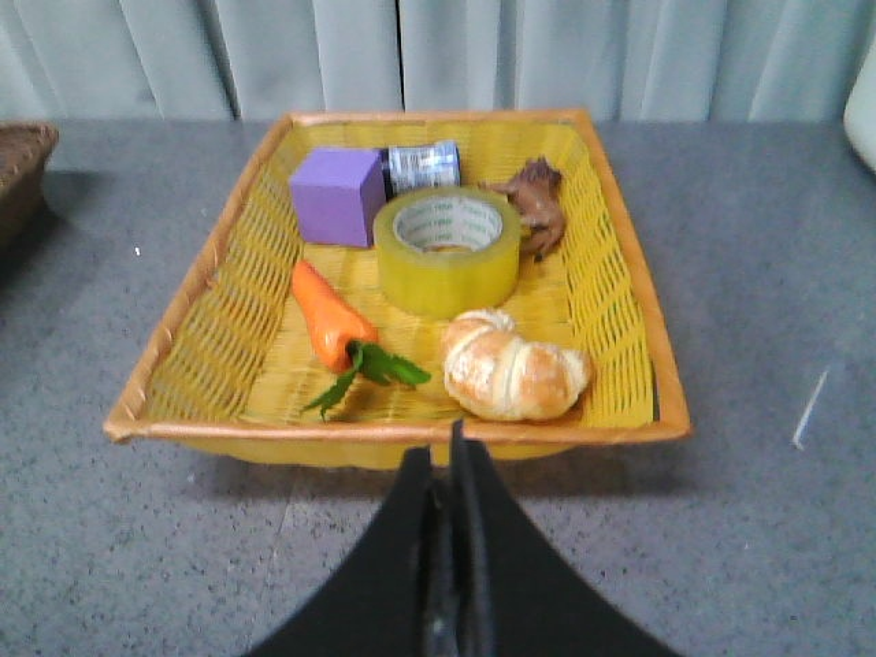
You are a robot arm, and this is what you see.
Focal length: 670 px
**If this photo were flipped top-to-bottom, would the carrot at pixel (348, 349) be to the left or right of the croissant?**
left

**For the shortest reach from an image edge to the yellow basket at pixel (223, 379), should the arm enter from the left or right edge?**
left

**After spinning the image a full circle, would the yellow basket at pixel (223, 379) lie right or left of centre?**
left

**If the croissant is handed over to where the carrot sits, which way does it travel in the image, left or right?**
left

